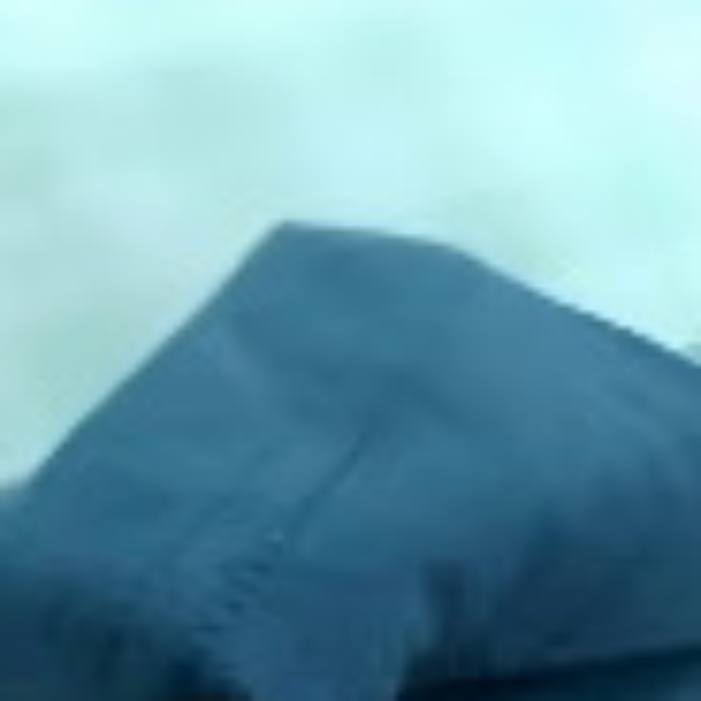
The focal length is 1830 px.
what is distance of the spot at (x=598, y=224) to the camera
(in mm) approximately 654 mm
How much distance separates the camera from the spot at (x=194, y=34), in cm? approximately 62.8 cm
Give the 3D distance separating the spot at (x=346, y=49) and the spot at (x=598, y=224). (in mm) approximately 108 mm
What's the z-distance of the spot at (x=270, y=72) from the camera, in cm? approximately 63.2 cm
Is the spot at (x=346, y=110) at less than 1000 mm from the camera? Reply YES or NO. YES
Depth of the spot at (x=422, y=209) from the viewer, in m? approximately 0.630 m
